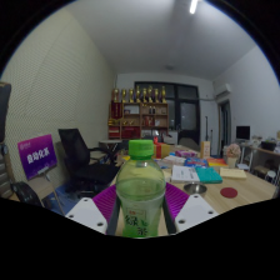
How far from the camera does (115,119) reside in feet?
10.191

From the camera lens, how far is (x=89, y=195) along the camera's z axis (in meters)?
1.176

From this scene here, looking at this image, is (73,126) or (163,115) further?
(163,115)

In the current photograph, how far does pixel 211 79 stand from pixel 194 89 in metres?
0.962

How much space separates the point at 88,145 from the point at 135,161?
212.9 cm

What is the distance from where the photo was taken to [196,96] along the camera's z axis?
3328 millimetres

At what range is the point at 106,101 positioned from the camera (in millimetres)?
2790

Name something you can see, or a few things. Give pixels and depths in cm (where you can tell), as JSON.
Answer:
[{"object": "wooden table", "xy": [231, 190]}, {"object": "green cap", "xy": [140, 149], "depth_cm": 10.4}]

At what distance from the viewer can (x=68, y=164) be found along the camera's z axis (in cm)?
94.4

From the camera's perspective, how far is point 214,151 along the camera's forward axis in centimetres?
343.5

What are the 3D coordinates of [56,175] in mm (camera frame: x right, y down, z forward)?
(-1124, 486, 1069)

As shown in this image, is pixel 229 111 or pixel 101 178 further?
pixel 229 111

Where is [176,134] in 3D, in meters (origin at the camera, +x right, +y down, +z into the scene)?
(1.158, -0.161, 3.369)

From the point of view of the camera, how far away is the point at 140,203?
0.092 metres

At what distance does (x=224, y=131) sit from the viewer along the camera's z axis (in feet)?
10.183

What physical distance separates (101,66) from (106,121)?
60.22 inches

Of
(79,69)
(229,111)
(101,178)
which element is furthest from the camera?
(229,111)

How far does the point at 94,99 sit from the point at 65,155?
136.0 centimetres
